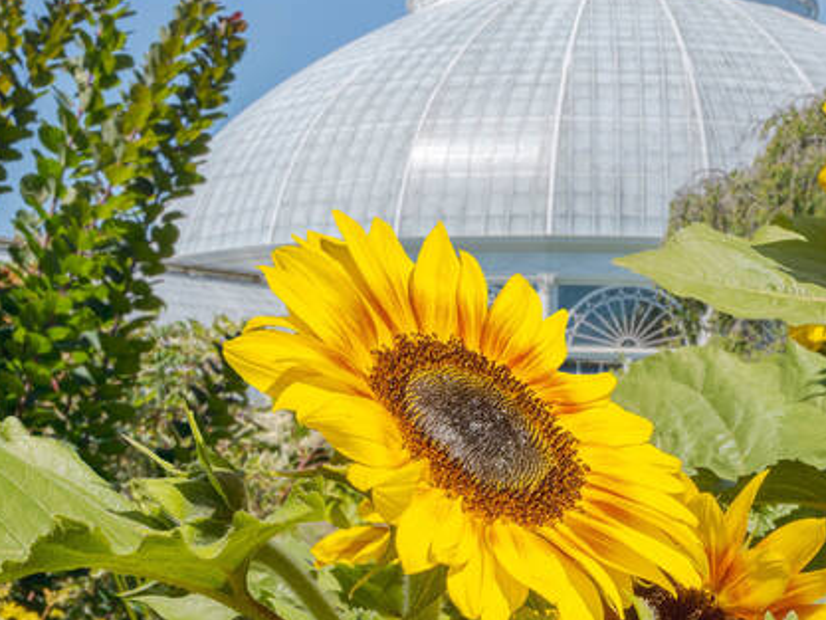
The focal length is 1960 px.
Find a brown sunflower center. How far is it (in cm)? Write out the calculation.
Position in the image: (478, 430)
Endpoints: (381, 349), (569, 508)
Size in the image = sqrt((569 - 381)**2 + (508 - 349)**2) = 246 px
Real size ~ 8.2 cm
Depth = focal length * real size / size in the image = 1960 * 8.2 / 246 = 65.3 cm
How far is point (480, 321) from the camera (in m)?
0.695
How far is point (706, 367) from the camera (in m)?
0.850
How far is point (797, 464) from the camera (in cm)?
79.6
